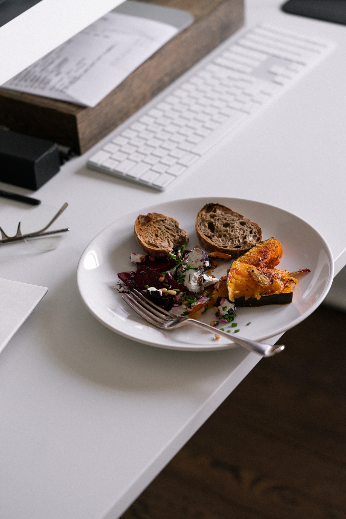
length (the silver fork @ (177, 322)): 16.6 centimeters
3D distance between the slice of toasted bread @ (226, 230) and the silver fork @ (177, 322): 15.0 centimeters
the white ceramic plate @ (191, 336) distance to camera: 79.0 centimeters
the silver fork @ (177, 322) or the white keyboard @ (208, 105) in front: the silver fork
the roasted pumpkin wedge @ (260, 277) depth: 80.7 centimeters
